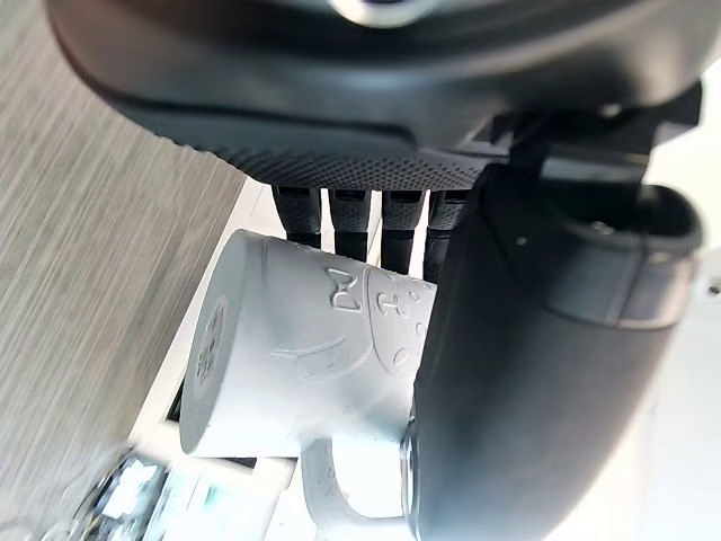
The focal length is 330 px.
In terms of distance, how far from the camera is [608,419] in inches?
2.05

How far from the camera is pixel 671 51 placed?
41mm

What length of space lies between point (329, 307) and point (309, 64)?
0.201ft

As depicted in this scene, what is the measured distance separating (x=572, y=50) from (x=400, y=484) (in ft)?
0.32

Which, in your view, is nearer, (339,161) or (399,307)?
(339,161)

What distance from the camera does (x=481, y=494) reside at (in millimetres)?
61

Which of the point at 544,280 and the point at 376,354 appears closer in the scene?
the point at 544,280

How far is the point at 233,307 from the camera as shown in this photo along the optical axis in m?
0.09

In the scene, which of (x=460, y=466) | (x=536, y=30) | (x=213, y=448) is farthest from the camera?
(x=213, y=448)

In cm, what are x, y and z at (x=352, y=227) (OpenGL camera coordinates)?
(-1.0, 2.5, -14.2)

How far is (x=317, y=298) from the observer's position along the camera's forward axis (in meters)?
0.09

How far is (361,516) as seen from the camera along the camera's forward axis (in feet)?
0.29

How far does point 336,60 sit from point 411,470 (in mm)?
82

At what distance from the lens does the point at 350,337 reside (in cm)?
9.3

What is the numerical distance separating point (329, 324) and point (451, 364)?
0.04m

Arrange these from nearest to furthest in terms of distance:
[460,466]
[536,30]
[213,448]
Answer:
[536,30]
[460,466]
[213,448]

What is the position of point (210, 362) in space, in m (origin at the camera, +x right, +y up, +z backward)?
(-0.046, -0.021, -0.091)

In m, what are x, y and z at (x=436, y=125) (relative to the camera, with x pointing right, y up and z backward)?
(0.009, 0.025, -0.051)

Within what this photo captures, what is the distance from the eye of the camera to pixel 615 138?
47 mm

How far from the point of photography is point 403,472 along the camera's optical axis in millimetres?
88

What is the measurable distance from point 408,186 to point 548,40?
49 millimetres

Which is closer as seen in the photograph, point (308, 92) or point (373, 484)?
point (308, 92)

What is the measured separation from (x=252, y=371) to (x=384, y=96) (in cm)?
6.5
